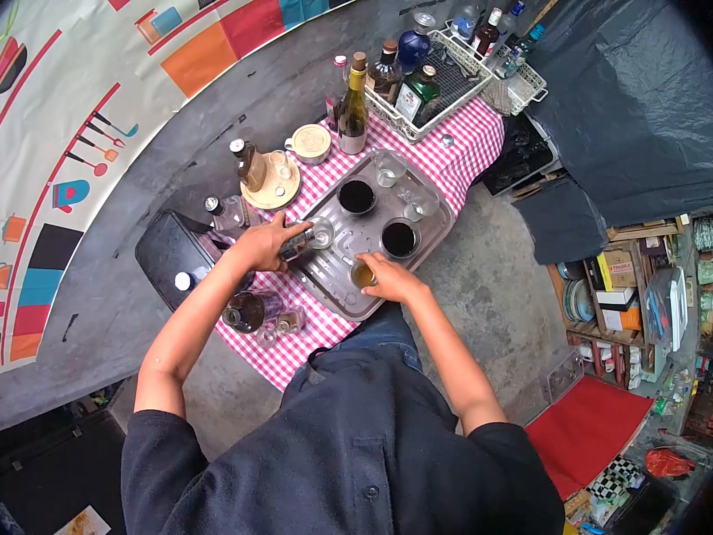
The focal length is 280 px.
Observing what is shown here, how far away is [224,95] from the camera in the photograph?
395 millimetres

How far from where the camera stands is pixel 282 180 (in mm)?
655

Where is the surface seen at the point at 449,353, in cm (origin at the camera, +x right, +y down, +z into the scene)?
(15.4, 14.0, 41.9)

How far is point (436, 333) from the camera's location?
44.4cm

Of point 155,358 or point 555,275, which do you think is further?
point 555,275

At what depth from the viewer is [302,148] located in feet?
2.100

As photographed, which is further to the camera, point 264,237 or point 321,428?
point 264,237

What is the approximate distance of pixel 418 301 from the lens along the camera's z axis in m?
0.484

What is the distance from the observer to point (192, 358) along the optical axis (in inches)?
13.06

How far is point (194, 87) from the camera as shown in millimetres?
325

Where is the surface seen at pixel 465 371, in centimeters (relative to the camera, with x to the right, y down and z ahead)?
(17.8, 16.7, 39.6)

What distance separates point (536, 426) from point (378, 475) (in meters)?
1.837

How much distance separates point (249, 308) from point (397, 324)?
399mm

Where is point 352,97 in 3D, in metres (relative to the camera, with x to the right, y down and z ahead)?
(-0.003, -0.354, 0.493)

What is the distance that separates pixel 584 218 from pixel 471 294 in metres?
0.776

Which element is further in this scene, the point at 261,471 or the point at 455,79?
the point at 455,79

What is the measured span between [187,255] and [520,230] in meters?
1.704

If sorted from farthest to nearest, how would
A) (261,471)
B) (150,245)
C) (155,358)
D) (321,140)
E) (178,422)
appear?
(321,140), (150,245), (155,358), (178,422), (261,471)

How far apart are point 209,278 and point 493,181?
1.459 meters

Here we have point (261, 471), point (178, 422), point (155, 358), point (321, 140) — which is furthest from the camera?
point (321, 140)

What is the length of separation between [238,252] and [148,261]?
0.723ft

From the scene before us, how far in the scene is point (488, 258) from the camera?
1445 millimetres

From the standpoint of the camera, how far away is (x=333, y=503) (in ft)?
0.510
